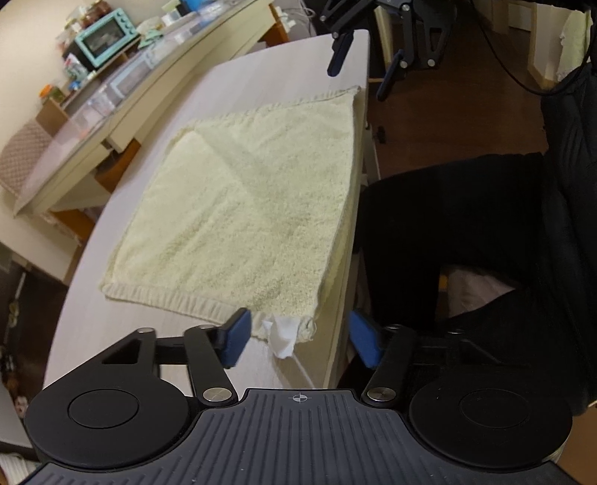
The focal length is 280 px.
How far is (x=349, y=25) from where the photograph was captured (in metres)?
0.225

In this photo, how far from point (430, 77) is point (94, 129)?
69.18 inches

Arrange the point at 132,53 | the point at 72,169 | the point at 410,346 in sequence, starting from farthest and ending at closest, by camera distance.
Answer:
1. the point at 132,53
2. the point at 72,169
3. the point at 410,346

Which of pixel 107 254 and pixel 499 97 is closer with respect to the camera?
pixel 107 254

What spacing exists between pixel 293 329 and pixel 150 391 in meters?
0.129

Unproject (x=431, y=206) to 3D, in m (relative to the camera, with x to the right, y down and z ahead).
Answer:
(0.189, -0.057, 0.365)

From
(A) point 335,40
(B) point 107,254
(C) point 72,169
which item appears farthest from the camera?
(C) point 72,169

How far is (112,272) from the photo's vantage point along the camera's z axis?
0.284m

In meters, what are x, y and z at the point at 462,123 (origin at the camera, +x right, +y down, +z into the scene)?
(0.814, -0.610, 1.119)

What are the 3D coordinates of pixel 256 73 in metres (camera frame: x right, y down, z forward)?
(-0.071, -0.295, 0.407)

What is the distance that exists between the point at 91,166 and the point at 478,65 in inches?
84.86

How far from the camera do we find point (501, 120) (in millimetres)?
1055

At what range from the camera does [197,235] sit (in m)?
0.255

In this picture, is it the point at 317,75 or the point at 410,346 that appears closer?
the point at 410,346

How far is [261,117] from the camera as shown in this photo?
1.056ft

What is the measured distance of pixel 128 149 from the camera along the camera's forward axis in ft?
1.340

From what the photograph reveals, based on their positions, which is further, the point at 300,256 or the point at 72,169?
the point at 72,169

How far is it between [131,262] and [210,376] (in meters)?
0.269

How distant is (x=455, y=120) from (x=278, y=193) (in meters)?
1.336

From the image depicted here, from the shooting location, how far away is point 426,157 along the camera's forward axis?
108.7cm

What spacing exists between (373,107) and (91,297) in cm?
147.7

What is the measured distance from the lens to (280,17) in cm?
86.7

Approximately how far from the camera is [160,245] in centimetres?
27.0
